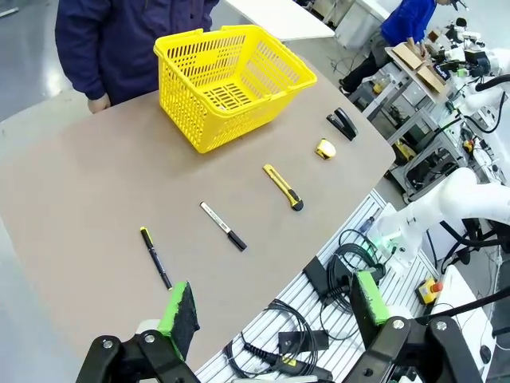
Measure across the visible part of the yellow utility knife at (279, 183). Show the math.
Physical span ≈ 14.6 cm
Edge pixels: (264, 165), (301, 209)
Span in the image = √((301 − 264)² + (209 − 165)²) = 57 px
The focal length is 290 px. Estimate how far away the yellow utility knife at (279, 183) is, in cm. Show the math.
Distance = focal length × physical span ÷ span in the image = 290 × 14.6 ÷ 57 = 74.3 cm
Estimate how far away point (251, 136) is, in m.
0.778
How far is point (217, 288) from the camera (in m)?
0.549
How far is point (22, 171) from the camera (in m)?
0.481
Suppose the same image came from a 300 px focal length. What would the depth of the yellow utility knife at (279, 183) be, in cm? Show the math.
Distance = focal length × physical span ÷ span in the image = 300 × 14.6 ÷ 57 = 76.8 cm
